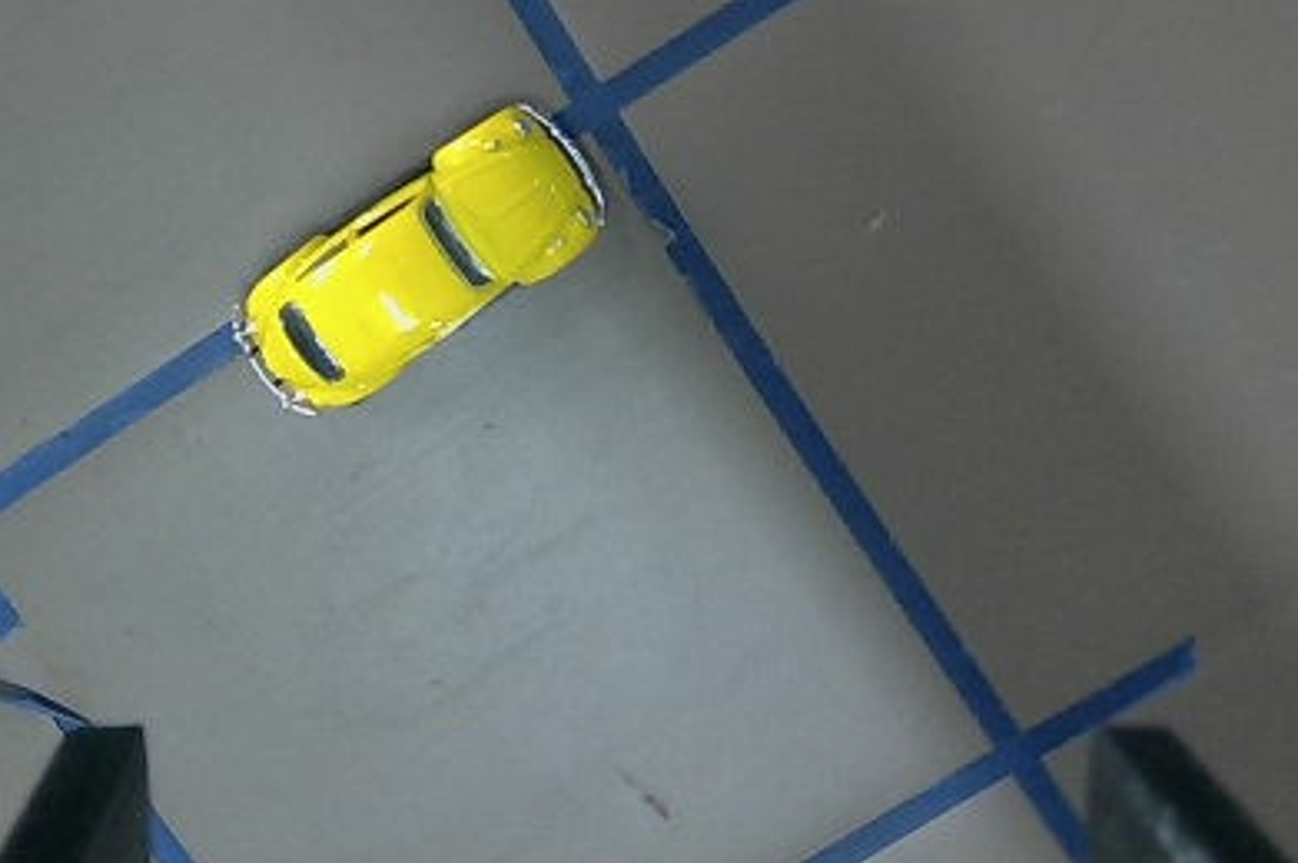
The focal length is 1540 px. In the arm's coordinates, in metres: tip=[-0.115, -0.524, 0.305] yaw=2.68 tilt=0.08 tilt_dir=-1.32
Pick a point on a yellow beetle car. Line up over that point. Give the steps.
Yellow beetle car: pixel (502, 207)
Spot straight below the gripper: (587, 345)
Error right in the image: about -0.023 m
Error up in the image: about 0.043 m
Image right, in the arm's axes = (cos(yaw), sin(yaw)) = (cos(2.68), sin(2.68)) = (-0.895, 0.445)
Image up, in the arm's axes = (-sin(yaw), cos(yaw)) = (-0.445, -0.895)
Move = error right * image right + error up * image up = -0.023 * (-0.895, 0.445) + 0.043 * (-0.445, -0.895) = (0.001, -0.049) m
New position = tip + move = (-0.115, -0.524) + (0.001, -0.049) = (-0.114, -0.573) m
Length of the move = sqrt(0.001^2 + (-0.049)^2) = 0.049 m
Lined up to begin with (within 0.02 m)? 0.049 >= 0.02, so no
